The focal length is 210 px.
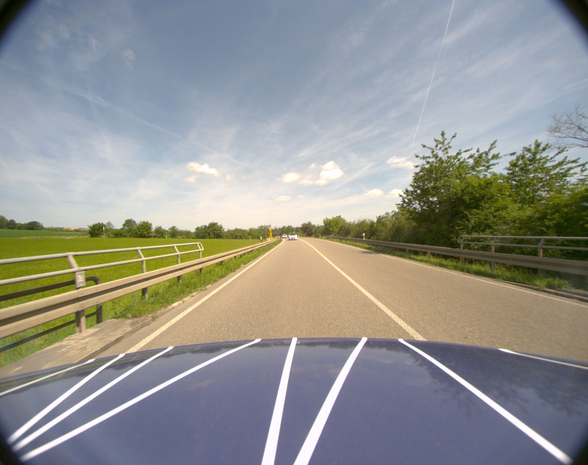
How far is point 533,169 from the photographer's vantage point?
1216 centimetres

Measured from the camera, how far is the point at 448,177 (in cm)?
1235

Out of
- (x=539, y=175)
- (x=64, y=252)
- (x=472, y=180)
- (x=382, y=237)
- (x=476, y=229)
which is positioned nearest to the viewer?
(x=476, y=229)

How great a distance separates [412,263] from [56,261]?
1273 inches

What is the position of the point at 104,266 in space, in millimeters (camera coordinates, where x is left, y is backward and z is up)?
(17327, -18737, -2909)

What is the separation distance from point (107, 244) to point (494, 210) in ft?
203

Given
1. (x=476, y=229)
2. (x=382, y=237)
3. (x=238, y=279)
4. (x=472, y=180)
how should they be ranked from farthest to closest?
1. (x=382, y=237)
2. (x=472, y=180)
3. (x=476, y=229)
4. (x=238, y=279)

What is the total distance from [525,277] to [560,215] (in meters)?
2.61

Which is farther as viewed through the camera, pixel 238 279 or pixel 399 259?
pixel 399 259

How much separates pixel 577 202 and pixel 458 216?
166 inches

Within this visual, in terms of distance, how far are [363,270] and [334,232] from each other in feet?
132

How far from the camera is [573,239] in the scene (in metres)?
7.18

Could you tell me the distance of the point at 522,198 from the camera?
40.9ft

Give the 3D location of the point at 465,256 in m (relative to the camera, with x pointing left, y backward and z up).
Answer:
(-6.60, -8.02, -0.85)

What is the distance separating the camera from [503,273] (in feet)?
27.2

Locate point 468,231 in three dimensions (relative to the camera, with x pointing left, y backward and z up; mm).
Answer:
(-8650, -10302, 177)

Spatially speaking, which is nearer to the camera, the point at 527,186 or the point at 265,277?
the point at 265,277

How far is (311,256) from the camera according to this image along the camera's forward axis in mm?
13941

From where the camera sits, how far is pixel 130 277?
1514 centimetres

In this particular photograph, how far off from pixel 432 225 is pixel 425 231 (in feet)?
1.72

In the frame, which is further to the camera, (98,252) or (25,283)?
(98,252)

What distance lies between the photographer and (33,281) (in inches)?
540

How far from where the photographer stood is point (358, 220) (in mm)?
36150
